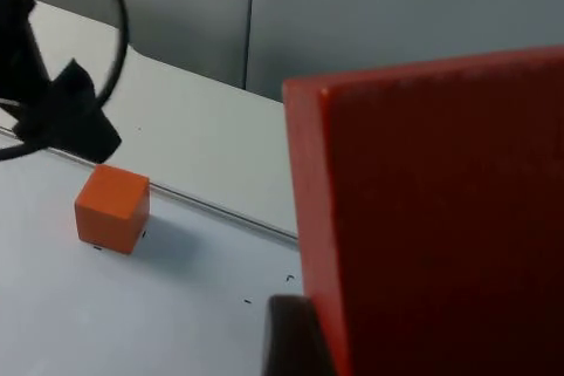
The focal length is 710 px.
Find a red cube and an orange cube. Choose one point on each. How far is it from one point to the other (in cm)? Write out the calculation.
Red cube: at (435, 231), depth ≈ 9.0 cm
Orange cube: at (112, 209), depth ≈ 58.1 cm
Difference across the image ≈ 9.9 cm
Depth difference = 58.1 - 9.0 = 49.1 cm
Total distance = √(difference across the image² + depth difference²) = √(9.9² + 49.1²) = 50.1 cm
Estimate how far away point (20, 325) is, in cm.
57.1
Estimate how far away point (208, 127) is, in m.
0.728
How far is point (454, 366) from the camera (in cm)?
9.5
